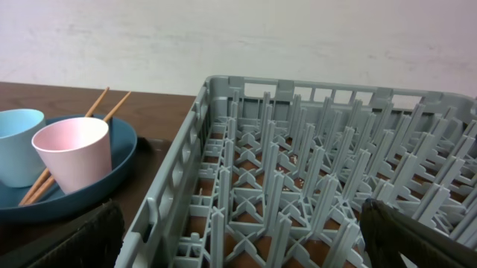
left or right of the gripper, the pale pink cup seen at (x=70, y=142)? Left.
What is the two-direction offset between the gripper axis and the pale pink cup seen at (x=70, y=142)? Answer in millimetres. 211 millimetres left, 66 millimetres down.
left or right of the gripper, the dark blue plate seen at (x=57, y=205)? Left.
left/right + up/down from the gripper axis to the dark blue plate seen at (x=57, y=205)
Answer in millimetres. 187 millimetres left, 100 millimetres down.
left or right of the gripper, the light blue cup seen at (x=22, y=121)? Left.
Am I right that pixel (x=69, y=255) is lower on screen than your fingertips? Yes.
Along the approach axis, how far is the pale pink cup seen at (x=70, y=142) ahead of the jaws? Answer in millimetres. 197 millimetres.
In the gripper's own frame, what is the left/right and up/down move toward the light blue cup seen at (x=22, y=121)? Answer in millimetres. 281 millimetres left, 46 millimetres down.
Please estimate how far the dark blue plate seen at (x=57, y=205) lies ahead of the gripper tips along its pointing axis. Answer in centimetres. 12.2 centimetres.
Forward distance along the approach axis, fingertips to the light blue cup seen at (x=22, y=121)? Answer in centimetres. 21.7 centimetres.
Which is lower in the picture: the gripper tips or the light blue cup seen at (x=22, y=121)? The gripper tips.
